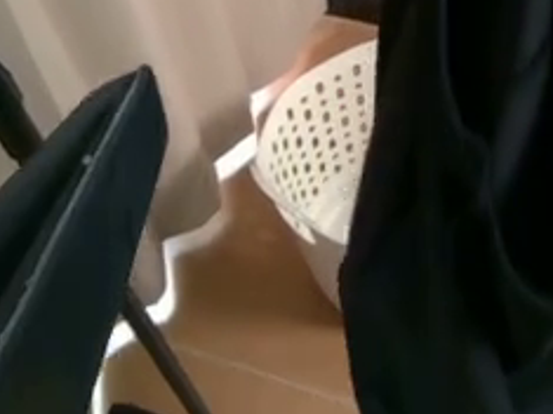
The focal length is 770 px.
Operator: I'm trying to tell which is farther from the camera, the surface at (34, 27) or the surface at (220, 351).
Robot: the surface at (220, 351)
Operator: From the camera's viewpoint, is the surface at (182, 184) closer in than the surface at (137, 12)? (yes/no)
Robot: no
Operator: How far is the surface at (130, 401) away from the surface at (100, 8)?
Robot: approx. 0.67m
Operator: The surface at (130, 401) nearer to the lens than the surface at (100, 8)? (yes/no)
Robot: no
